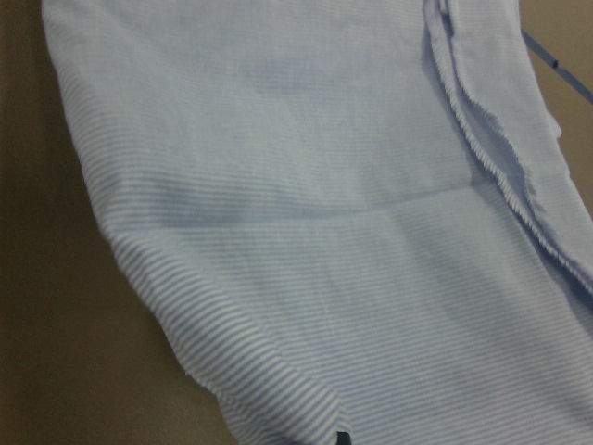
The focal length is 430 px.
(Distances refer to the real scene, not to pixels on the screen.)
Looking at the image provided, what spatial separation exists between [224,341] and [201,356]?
0.039ft

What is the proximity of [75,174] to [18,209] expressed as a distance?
2.8 centimetres

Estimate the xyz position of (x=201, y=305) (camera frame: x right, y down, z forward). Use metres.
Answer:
(-0.039, 0.033, 0.174)

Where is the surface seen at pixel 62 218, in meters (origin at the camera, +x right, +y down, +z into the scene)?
(-0.107, -0.003, 0.197)

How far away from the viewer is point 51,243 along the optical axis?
0.194 meters

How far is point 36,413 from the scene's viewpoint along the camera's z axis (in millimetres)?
188

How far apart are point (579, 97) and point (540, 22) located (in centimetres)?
7.9

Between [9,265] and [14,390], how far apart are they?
5.4 centimetres

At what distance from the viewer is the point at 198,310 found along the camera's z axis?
6.83 inches

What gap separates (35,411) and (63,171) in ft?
0.350

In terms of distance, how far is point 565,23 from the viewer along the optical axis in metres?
0.385

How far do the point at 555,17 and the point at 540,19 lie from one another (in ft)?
0.077

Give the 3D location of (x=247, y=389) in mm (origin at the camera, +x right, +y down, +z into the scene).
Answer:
(-19, 64, 167)

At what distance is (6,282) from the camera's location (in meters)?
0.185

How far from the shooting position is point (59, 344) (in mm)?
192

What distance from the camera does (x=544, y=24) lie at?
1.214 ft

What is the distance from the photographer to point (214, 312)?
174 millimetres

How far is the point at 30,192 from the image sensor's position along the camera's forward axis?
0.192 metres
